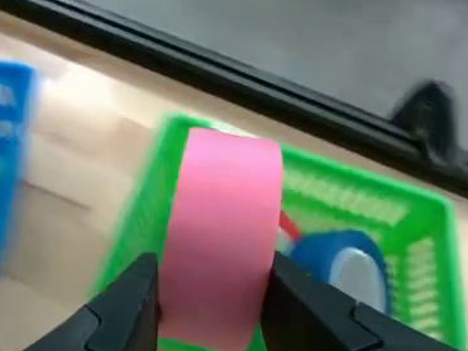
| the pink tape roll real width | 0.9 inches |
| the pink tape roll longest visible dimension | 2.1 inches |
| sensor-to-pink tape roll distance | 3.6 inches |
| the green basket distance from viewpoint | 8.8 inches |
